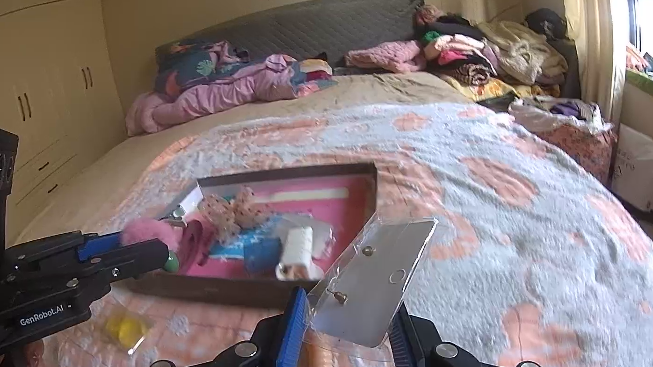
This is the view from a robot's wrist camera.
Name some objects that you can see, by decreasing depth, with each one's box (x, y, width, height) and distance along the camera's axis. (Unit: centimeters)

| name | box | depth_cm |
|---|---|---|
| pink blanket | [345, 41, 81, 32] | 143.8 |
| pink blanket | [125, 54, 194, 83] | 117.7 |
| yellow item in packet | [104, 308, 46, 47] | 21.9 |

